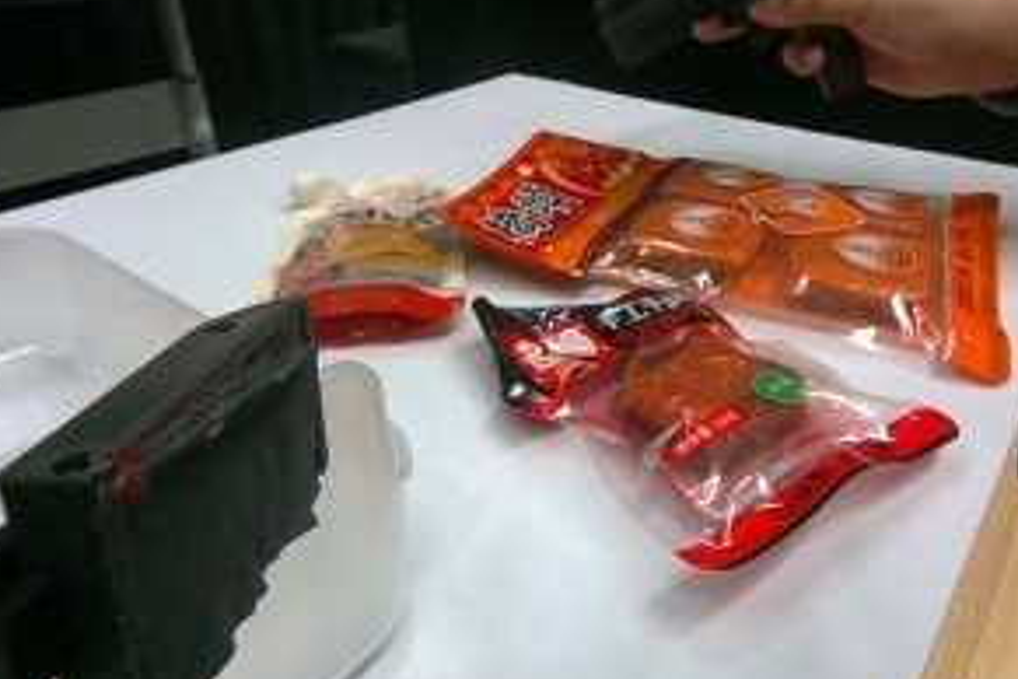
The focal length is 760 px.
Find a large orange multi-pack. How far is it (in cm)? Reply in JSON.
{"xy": [862, 260], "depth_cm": 34.1}
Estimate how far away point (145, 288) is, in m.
0.24
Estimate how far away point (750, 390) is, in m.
0.24
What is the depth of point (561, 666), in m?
0.18
